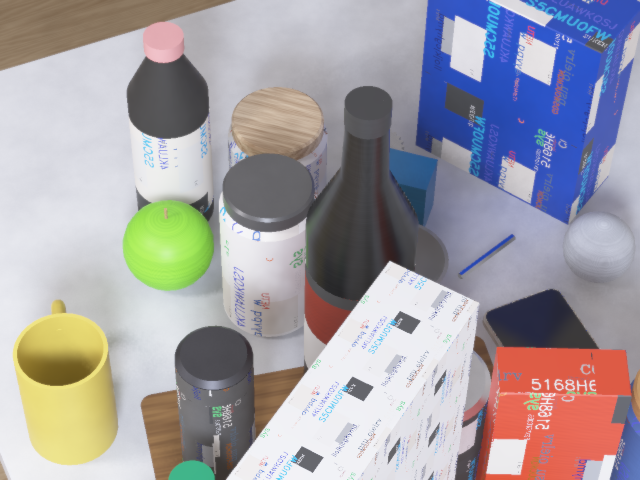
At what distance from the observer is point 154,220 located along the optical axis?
1302 millimetres

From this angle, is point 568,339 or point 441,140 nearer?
point 568,339

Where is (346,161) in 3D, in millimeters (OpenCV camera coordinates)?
(17, -50, 1083)

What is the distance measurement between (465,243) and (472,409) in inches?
10.32

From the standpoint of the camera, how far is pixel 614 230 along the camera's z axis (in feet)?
4.315

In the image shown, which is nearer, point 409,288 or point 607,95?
point 409,288

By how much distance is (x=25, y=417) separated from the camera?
1.223 m

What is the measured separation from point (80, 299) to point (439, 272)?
283 millimetres

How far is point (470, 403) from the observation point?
1142 mm

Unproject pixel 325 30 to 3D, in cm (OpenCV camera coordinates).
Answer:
(0.5, -18.9, 153.6)

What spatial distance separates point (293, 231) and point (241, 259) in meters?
0.048

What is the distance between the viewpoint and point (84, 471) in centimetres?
123.2

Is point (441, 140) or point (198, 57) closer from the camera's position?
point (441, 140)

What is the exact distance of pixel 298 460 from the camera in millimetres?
888

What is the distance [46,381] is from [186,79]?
0.810ft

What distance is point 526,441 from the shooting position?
111.8 centimetres

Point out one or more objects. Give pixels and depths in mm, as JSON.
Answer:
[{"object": "bottle", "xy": [170, 124], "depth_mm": 1278}, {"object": "mug", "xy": [72, 409], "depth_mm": 1183}]

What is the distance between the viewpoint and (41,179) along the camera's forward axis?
1.415 metres
